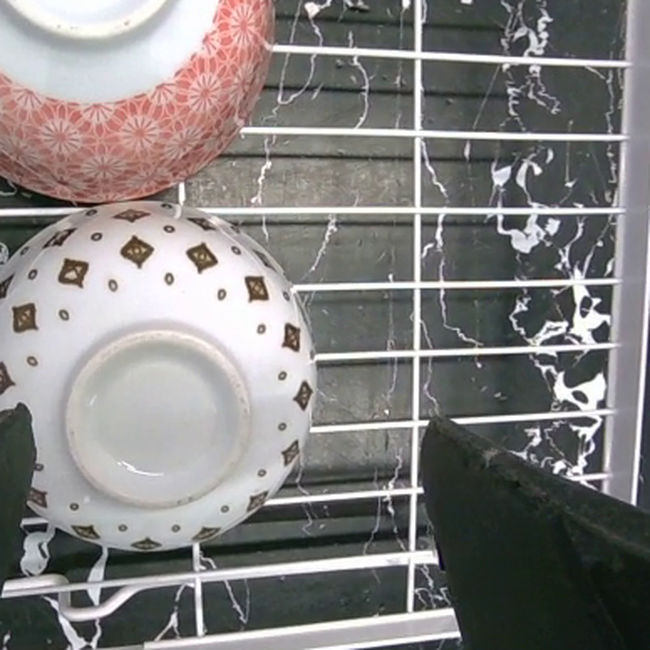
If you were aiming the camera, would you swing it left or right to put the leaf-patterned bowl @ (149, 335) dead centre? left
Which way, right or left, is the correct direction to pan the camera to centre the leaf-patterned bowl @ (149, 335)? left
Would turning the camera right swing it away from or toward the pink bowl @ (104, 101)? away from
